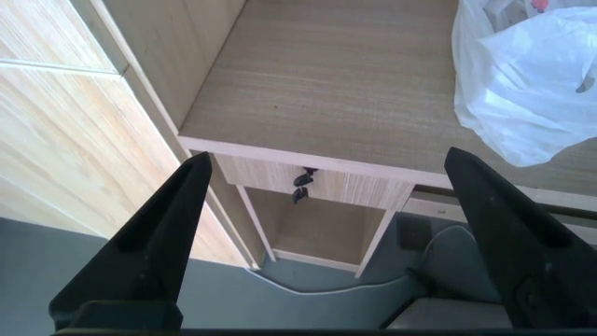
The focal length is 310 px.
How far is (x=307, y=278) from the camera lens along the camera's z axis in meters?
0.897

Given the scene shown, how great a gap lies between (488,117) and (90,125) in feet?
1.451

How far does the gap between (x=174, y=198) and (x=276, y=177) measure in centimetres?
32.6

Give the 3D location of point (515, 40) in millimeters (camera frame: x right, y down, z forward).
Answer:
(194, -116, 262)

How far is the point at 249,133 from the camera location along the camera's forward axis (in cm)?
35.7

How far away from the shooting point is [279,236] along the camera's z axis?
33.71 inches

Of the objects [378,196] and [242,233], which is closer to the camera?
[378,196]

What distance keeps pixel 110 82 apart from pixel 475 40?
0.370 m

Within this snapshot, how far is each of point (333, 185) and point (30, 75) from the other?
353mm

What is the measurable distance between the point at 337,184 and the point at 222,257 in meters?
0.504

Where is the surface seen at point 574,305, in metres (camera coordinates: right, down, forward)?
(0.061, 0.029, 0.065)

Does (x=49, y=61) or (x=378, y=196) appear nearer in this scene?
(x=49, y=61)

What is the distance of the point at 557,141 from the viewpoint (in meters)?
0.301

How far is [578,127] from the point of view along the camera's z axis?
11.44 inches

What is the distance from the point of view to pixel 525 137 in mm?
301

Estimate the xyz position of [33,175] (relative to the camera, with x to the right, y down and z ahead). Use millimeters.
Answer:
(-472, 7, 541)

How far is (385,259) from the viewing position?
0.909m

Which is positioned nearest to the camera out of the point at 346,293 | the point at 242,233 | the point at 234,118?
the point at 234,118

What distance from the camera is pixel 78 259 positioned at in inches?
39.28

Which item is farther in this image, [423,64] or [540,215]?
[423,64]

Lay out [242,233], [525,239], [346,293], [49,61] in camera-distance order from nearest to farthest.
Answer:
[525,239]
[49,61]
[242,233]
[346,293]

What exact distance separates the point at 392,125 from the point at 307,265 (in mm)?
657

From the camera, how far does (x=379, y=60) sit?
0.421 meters
